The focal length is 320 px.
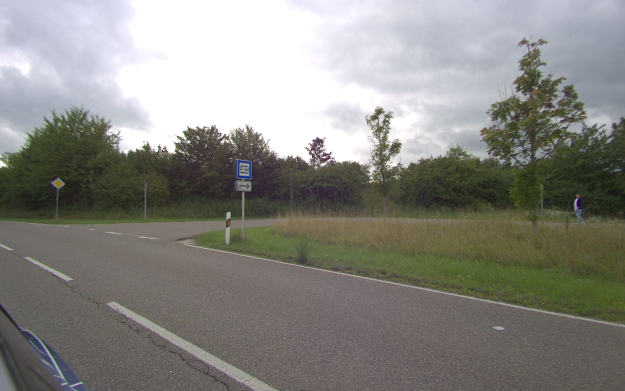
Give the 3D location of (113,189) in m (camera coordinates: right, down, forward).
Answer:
(-16.24, -0.42, 27.09)

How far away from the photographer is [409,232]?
11169 mm

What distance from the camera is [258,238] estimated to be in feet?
39.8

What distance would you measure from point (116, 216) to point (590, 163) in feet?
125

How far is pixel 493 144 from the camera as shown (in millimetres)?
10301

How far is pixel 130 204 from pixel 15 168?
15.2m

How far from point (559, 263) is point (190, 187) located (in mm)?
28003

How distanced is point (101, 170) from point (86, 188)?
297cm

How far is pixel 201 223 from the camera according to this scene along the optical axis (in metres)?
21.1

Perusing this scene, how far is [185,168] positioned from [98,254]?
22.1 meters

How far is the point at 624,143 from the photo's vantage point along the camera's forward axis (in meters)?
25.6

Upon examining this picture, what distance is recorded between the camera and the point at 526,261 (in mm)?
7268

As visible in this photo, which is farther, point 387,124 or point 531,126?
point 387,124

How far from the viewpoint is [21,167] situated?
30.7m

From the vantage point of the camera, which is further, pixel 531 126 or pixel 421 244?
pixel 531 126

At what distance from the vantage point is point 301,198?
2937 centimetres

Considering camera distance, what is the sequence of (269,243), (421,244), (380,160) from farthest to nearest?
(380,160), (269,243), (421,244)

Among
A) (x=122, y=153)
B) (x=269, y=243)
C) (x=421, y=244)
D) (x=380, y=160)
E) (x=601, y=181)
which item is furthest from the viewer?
(x=122, y=153)

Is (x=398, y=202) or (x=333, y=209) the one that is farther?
(x=398, y=202)

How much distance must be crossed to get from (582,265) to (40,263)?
1198cm

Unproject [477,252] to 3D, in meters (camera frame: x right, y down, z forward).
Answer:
(4.19, 1.39, 8.00)

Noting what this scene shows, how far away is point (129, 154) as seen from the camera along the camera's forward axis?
103 ft

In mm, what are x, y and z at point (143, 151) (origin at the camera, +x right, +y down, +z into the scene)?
(-15598, -3963, 30881)
